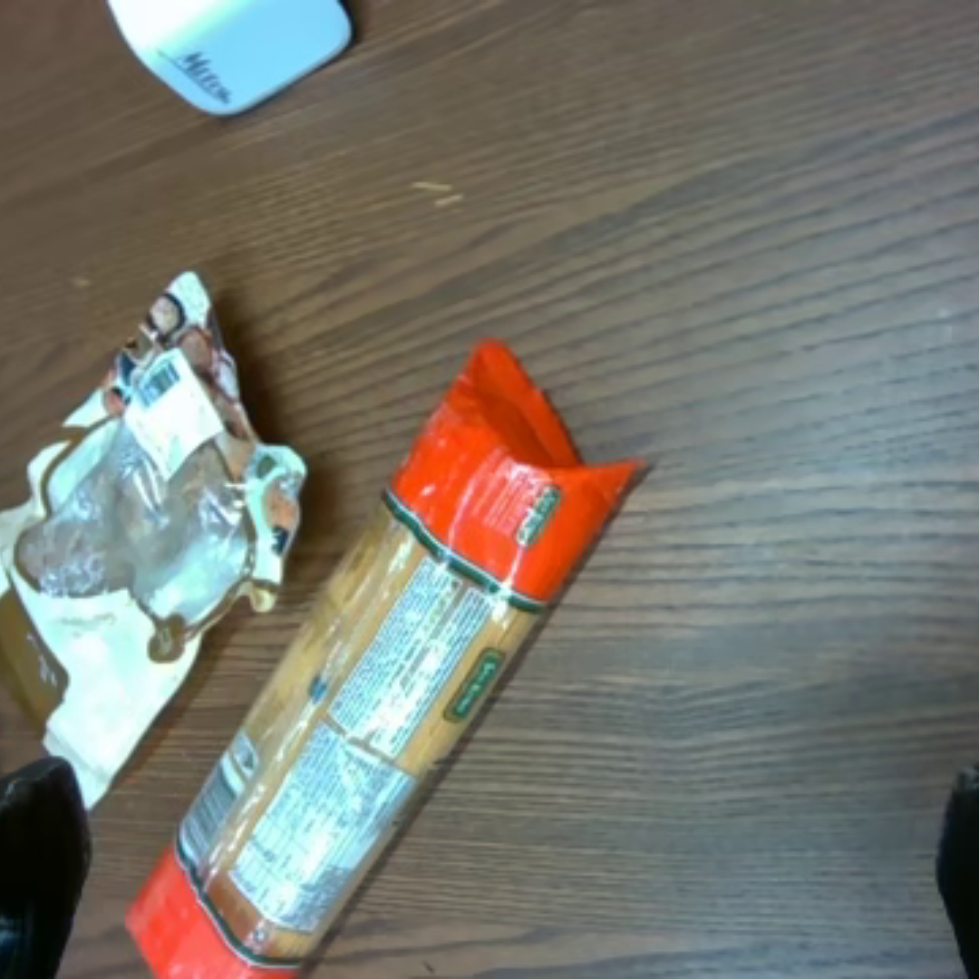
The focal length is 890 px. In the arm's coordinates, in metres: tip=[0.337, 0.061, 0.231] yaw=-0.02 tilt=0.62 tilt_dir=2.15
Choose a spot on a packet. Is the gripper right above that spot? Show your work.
Packet: at (145, 539)
Going straight down, the gripper lands at: (759, 627)
Error right in the picture ≈ -0.267 m
Error up in the picture ≈ 0.031 m
Picture right, in the arm's axes = (cos(yaw), sin(yaw)) = (cos(-0.02), sin(-0.02)) = (1.000, -0.020)
Picture up, in the arm's axes = (-sin(yaw), cos(yaw)) = (0.020, 1.000)
Move = error right × picture right + error up × picture up = -0.267 × (1.000, -0.020) + 0.031 × (0.020, 1.000) = (-0.266, 0.036) m
Goal = tip + move = (0.337, 0.061) + (-0.266, 0.036) = (0.071, 0.097) m
Length of the move = √((-0.266)² + 0.036²) = 0.268 m
Lined up (within 0.02 m)? 0.268 ≥ 0.02, so no
